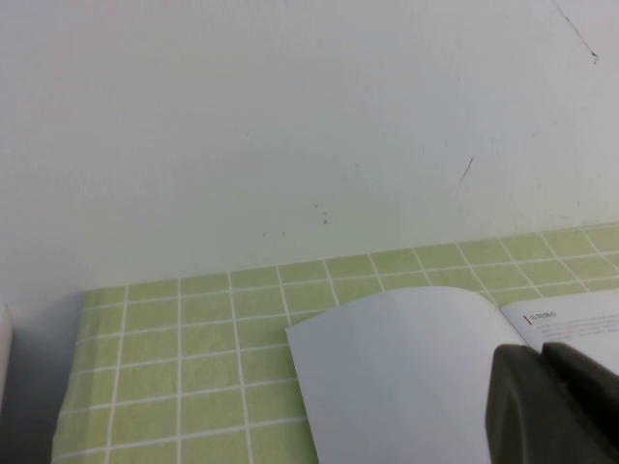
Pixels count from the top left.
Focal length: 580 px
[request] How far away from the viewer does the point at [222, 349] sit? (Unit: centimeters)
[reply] 52.8 centimeters
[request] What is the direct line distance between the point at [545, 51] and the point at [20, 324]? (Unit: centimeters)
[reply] 58.8 centimeters
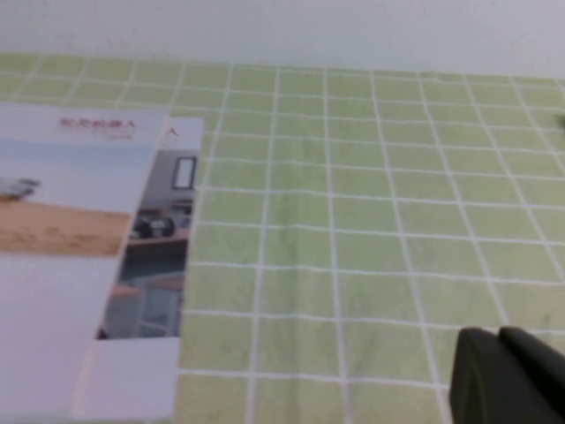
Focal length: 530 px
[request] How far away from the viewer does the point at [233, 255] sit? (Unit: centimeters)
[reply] 35.3 centimeters
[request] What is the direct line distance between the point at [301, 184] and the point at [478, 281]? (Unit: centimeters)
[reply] 14.8 centimeters
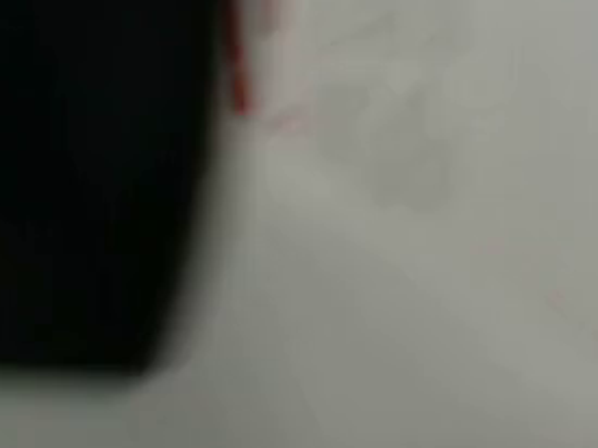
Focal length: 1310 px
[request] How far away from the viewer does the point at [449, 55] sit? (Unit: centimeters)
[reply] 26.4 centimeters
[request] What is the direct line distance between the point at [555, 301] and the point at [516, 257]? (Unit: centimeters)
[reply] 1.2 centimeters
